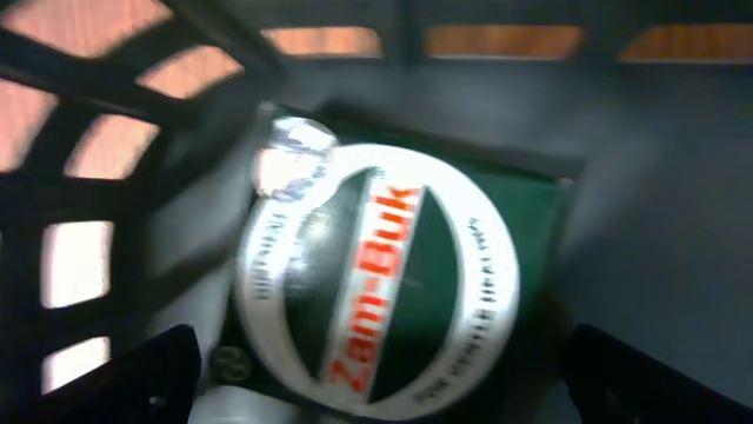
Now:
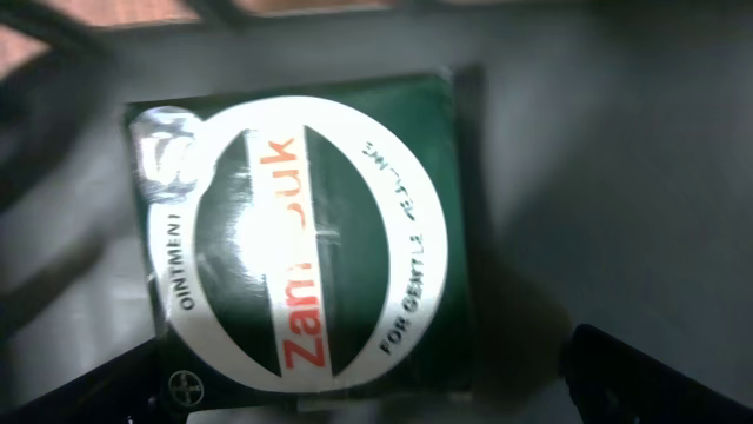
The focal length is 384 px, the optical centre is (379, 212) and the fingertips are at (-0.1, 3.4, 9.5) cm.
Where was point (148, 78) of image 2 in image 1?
[308, 93]
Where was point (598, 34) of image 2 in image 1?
out of view
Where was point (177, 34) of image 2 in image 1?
[354, 66]
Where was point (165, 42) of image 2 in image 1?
[338, 70]
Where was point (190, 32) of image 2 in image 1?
[366, 66]
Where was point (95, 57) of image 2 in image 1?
[270, 71]
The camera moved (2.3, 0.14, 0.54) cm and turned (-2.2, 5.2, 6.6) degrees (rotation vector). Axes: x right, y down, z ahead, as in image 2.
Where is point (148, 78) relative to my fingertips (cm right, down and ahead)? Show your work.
Match in image 1: (308, 93)
Lens distortion: small
Corrected for the turn = (308, 93) rotated by (2.2, -5.2, -6.6) degrees = (255, 85)
Shift in x = 255 - 148 = 107 px
Pixels from centre = 255 - 379 = -124 px
Depth = (focal length * move right - pixels from centre * move ahead) / shift = (384 * 2.3 - (-124) * 0.54) / 107 = (883.2 - (-66.96)) / 107 = 950.16 / 107 = 8.9 cm
Right of the camera = (x - centre x) * depth / focal length = (148 - 379) * 8.9 / 384 = -5.4 cm
Down from the camera = (y - centre y) * depth / focal length = (78 - 212) * 8.9 / 384 = -3.1 cm
Offset = (right, down, depth) - fingertips = (-5.4, -3.1, 8.9) - (-0.1, 3.4, 9.5) = (-5.3, -6.5, -0.6) cm
Between the fingers? no
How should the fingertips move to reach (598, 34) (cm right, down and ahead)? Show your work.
Match in image 1: out of view, so can't triangulate
Depth ~ 8.6 cm
Right of the camera = (x - centre x) * depth / focal length = (598 - 379) * 8.6 / 384 = 4.9 cm
Down from the camera = (y - centre y) * depth / focal length = (34 - 212) * 8.6 / 384 = -4.0 cm
Offset = (right, down, depth) - fingertips = (4.9, -4.0, 8.6) - (-0.1, 3.4, 9.5) = (5.0, -7.4, -0.9) cm
Between the fingers? no
